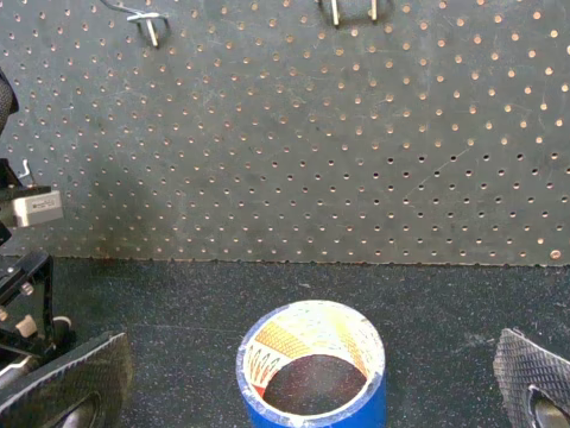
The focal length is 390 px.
**What lateral correction lines the TCP up with the pegboard at 461,132? Say it as you would aloud.**
Eleven centimetres to the right

**How far would the fingers have to move in a straight line to touch the tape roll at 312,328? Say it as you would aloud.**
Eighteen centimetres

**Quick one: depth of the pegboard at 461,132? Say it as you would aloud.**
Thirty-one centimetres

